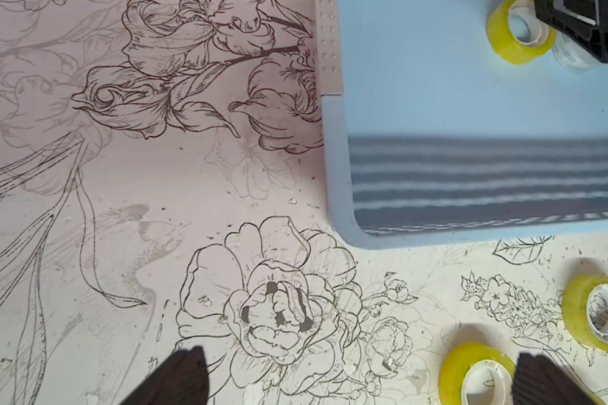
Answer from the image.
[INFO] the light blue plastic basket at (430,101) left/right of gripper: Right
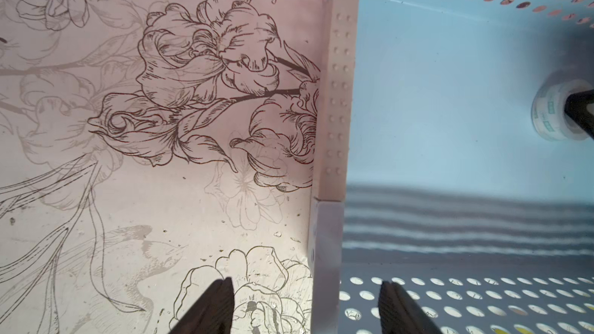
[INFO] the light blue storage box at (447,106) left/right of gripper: Right
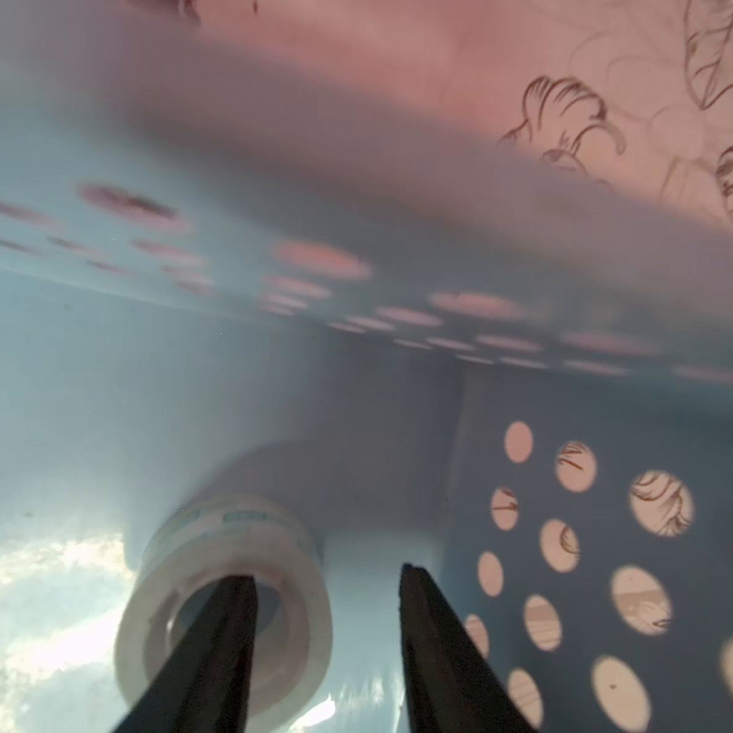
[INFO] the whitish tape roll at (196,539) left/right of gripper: Left
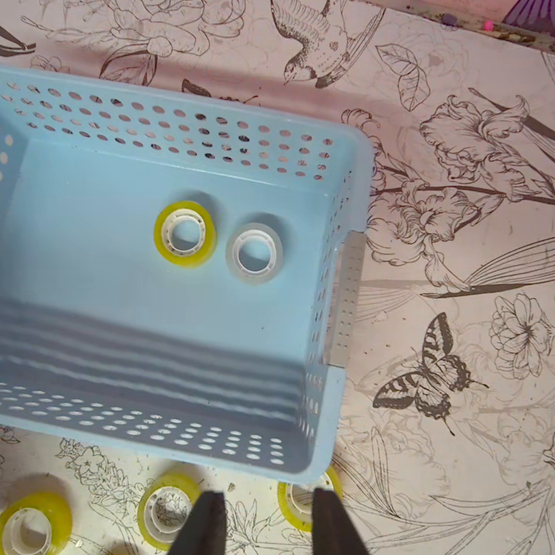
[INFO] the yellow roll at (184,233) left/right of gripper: Left
